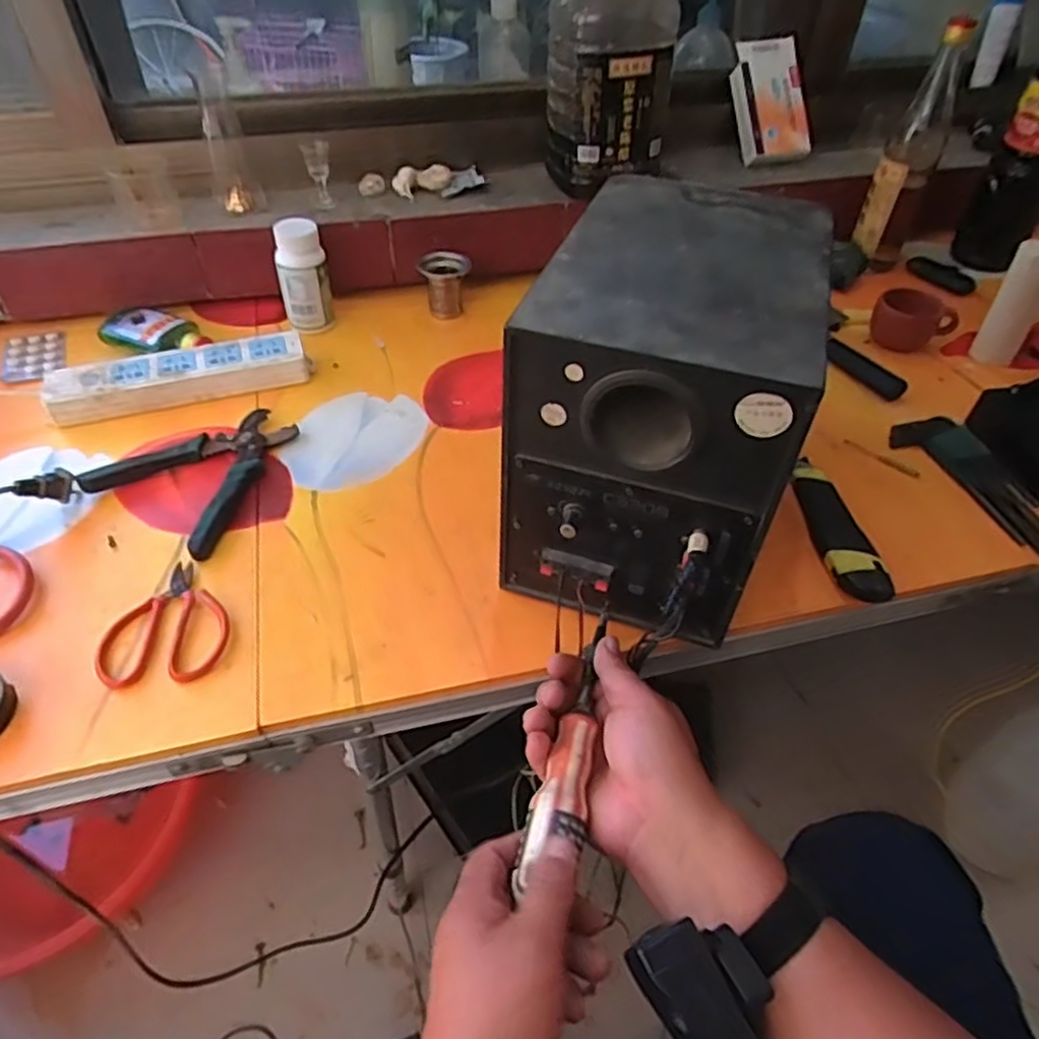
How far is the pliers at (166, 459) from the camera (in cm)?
60.6
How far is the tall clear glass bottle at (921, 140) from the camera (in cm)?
80.7
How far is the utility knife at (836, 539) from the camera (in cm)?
57.6
